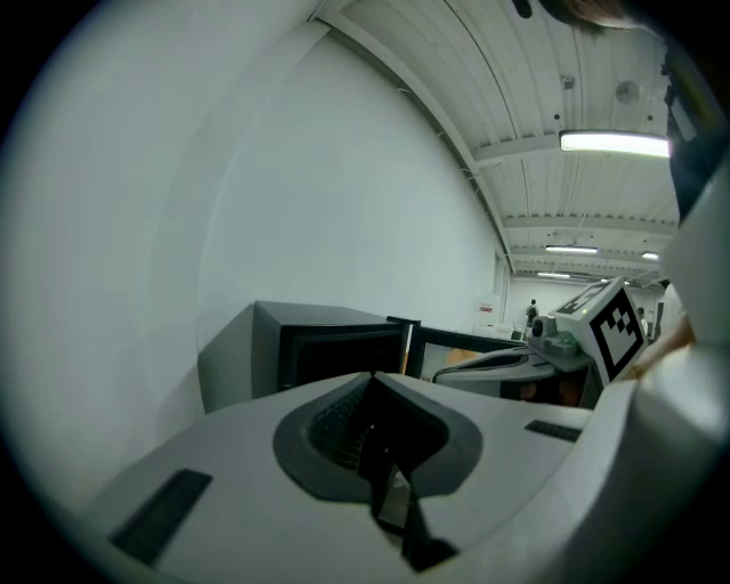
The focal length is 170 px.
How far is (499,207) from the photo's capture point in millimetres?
2444

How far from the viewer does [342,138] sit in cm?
68.3

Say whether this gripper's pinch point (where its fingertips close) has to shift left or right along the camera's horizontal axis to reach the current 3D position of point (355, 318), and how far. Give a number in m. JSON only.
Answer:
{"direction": "left", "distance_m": 0.040}

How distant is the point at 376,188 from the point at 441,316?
1190mm

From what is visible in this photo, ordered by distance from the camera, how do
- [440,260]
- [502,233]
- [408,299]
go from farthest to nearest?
[502,233] > [440,260] > [408,299]

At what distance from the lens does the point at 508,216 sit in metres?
2.625

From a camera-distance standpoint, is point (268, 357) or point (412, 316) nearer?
point (268, 357)

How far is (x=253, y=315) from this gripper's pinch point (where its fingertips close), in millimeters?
567

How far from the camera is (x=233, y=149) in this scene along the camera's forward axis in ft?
1.258

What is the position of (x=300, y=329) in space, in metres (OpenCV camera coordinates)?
(-0.119, 0.073, 0.294)

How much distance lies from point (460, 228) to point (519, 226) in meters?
2.186

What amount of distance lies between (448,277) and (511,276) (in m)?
4.634

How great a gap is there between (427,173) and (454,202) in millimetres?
549

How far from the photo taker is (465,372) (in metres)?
0.135

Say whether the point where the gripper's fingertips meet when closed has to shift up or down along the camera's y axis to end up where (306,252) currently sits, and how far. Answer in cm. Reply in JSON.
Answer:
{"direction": "up", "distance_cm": 19.3}

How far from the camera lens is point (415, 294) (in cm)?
116.0

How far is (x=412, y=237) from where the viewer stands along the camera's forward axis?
42.90 inches

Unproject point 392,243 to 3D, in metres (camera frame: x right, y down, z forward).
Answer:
(0.149, -0.260, 0.968)

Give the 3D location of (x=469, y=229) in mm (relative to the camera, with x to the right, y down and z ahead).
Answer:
(1234, -710, 1851)

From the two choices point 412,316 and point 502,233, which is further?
point 502,233

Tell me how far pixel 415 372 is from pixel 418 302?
764 mm

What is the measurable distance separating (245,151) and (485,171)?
2465 mm

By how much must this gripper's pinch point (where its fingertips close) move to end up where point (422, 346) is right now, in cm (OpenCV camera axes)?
(15.4, 11.4, 36.6)

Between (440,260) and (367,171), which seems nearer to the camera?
(367,171)

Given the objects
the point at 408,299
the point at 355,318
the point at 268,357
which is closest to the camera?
the point at 268,357

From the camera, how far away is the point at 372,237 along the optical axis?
0.861 m

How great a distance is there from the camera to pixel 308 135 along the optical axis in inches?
22.58
